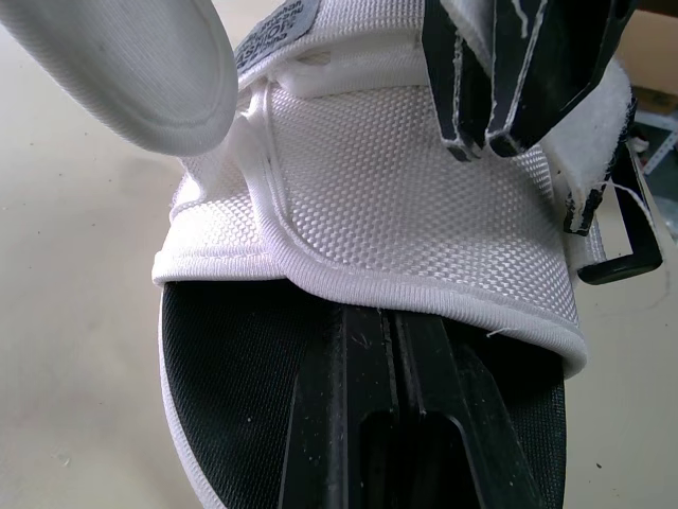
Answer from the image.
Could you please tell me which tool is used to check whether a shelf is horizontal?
A spirit level
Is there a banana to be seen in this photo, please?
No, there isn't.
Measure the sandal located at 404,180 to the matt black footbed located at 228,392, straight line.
2 inches
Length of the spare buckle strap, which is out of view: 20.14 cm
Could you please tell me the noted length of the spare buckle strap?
20.14 cm
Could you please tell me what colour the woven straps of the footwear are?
The woven straps are white.
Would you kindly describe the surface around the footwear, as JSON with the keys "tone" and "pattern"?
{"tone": "pale greyish beige", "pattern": "plain"}
